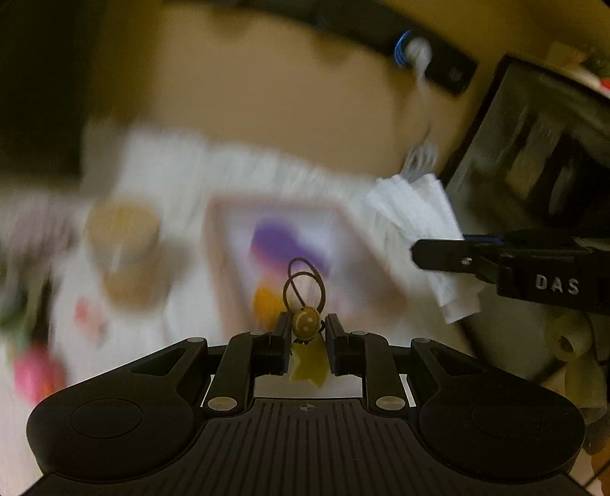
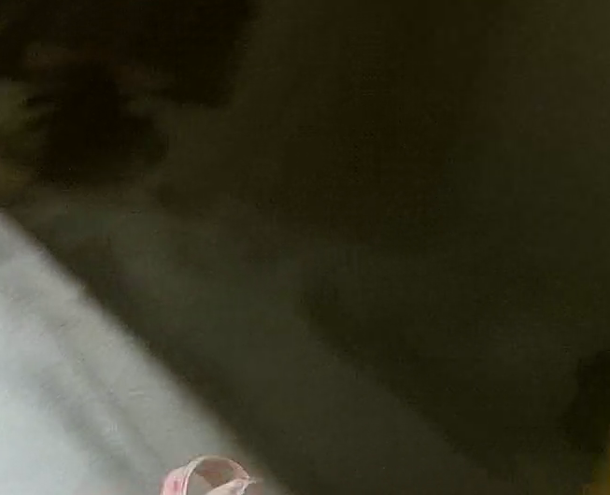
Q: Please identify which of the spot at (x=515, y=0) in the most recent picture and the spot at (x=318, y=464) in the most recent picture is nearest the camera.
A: The spot at (x=515, y=0) in the most recent picture.
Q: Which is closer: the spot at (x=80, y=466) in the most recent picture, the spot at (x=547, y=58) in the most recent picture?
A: The spot at (x=547, y=58) in the most recent picture.
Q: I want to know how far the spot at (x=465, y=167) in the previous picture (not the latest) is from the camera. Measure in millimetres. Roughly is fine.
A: 413 mm.
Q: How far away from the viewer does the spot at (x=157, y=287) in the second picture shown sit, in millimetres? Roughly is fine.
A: 473 mm.
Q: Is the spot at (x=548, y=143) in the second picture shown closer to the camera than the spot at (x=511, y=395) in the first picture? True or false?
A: False.
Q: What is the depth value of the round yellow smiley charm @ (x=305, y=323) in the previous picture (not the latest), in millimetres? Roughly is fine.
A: 131 mm.
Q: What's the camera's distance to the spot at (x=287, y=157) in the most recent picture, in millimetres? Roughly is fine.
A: 376 mm.
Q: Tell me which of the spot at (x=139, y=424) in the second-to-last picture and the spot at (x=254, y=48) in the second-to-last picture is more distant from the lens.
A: The spot at (x=254, y=48) in the second-to-last picture.
